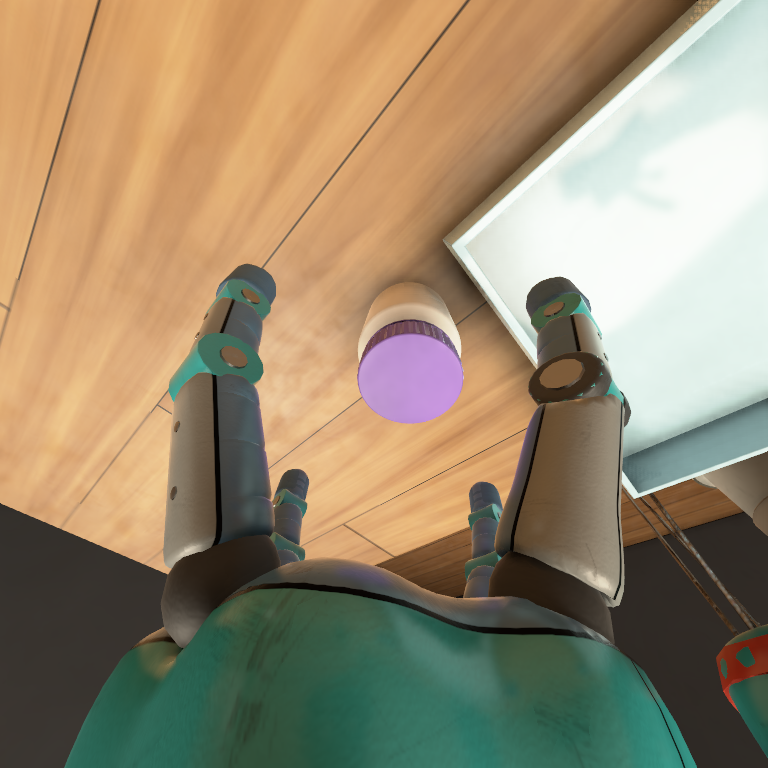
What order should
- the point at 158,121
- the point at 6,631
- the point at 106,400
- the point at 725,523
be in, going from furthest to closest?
1. the point at 725,523
2. the point at 6,631
3. the point at 106,400
4. the point at 158,121

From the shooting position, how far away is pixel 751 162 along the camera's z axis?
6.44 inches

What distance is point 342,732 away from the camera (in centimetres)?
2.1

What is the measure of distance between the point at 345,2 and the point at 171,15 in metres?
0.097

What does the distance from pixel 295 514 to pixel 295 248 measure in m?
0.186

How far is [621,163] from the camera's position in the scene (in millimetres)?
167

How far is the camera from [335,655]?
2.4 centimetres

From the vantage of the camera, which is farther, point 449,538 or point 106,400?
point 449,538

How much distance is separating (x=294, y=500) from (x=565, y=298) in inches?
5.37

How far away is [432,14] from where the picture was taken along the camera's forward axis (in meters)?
0.146

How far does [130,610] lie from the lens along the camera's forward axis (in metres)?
1.188

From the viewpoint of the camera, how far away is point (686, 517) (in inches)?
57.96

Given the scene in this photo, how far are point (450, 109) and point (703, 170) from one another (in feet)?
0.520

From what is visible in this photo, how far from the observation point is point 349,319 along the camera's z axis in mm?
236

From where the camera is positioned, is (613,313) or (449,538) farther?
(449,538)

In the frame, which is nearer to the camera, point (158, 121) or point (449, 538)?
point (158, 121)

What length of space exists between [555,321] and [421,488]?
1.018 ft

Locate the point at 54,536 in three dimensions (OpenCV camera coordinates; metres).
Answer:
(-1.381, 0.639, 1.148)

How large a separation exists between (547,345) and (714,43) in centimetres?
22.1

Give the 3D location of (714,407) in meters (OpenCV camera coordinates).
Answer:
(0.304, 0.022, 0.252)

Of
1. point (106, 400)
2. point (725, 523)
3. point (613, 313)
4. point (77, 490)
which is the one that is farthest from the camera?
point (725, 523)

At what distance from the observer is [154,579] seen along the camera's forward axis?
1295 mm

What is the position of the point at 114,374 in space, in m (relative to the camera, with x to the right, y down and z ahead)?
(-0.278, -0.010, 0.283)
